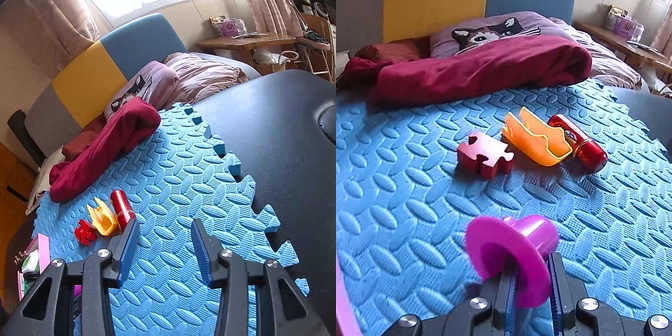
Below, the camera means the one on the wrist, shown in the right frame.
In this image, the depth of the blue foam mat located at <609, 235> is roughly 0.18 meters.
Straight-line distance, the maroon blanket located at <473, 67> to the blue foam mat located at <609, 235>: 0.25 meters.
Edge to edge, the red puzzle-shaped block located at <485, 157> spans 0.05 meters.
